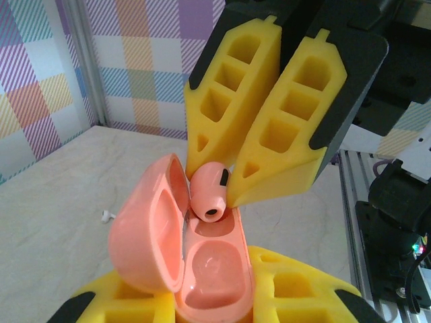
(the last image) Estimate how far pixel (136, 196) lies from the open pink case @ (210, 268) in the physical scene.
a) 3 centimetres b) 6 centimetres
a)
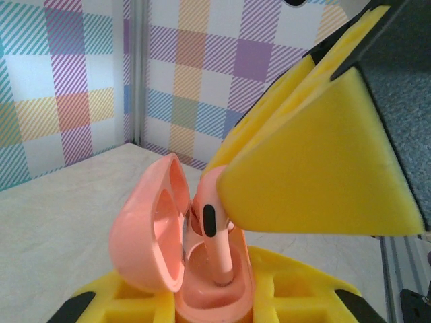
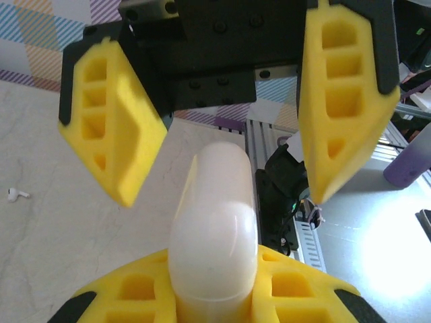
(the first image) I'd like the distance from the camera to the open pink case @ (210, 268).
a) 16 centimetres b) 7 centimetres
b)
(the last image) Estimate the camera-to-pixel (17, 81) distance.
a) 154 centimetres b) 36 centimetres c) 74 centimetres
c)
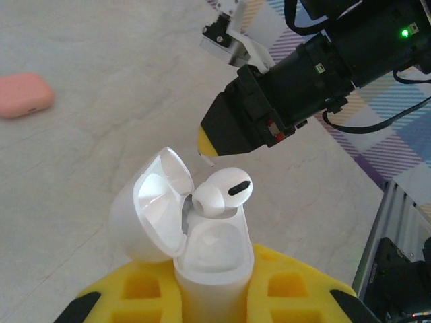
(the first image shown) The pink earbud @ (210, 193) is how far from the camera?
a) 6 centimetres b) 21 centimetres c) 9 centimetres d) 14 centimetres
c)
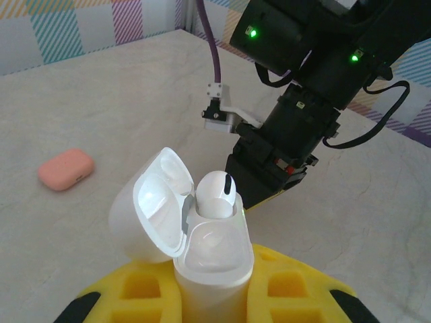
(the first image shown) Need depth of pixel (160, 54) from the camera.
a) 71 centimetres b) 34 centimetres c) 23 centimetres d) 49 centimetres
a)
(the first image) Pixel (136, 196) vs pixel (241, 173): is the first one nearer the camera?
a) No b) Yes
b)
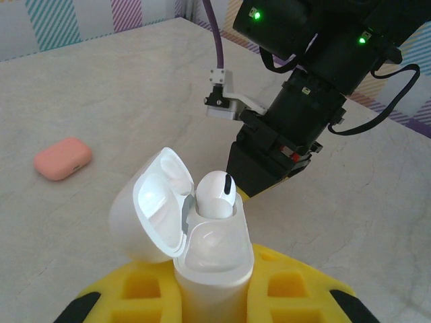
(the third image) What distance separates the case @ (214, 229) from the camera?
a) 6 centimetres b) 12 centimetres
a)
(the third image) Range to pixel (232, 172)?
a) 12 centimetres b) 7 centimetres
b)
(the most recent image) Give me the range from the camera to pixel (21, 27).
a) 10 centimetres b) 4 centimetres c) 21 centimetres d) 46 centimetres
d)
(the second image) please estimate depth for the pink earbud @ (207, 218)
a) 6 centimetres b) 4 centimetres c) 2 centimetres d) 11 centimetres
a)
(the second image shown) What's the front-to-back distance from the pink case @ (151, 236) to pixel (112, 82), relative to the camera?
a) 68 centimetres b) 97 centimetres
a)
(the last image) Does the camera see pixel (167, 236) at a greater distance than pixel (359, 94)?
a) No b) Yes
a)
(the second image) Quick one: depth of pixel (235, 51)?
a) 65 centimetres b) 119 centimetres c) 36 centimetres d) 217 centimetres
a)
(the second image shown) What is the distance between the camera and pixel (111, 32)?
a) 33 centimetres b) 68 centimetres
b)
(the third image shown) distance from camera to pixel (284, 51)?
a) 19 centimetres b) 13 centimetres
b)
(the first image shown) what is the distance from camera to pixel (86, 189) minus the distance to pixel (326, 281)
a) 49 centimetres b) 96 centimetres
a)
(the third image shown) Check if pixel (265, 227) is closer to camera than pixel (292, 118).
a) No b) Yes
b)
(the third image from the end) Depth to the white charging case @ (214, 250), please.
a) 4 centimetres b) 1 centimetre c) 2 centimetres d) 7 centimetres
d)
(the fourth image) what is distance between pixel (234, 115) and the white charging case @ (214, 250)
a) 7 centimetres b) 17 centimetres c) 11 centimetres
b)
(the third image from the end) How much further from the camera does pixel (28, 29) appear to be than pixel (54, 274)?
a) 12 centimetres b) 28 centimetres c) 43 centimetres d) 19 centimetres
a)
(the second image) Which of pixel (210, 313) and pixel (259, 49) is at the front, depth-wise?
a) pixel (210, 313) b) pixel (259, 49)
a)
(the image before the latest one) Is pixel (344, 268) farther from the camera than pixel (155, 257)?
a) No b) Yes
b)
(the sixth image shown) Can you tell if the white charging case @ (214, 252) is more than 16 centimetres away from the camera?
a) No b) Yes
a)
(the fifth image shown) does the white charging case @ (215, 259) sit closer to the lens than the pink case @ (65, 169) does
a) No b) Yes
b)
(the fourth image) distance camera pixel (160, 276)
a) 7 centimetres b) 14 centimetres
a)
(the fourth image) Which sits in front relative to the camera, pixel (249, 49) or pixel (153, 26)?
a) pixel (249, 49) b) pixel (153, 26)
a)
